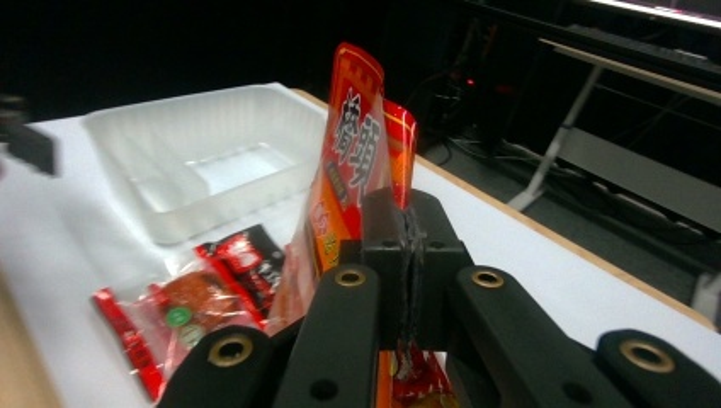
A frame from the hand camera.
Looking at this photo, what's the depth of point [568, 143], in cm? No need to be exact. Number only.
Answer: 163
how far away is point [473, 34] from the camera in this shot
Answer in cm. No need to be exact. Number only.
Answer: 189
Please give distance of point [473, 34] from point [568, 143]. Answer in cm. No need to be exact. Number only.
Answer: 74
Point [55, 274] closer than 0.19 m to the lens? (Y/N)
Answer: N
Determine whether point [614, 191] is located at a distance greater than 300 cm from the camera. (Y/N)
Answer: N
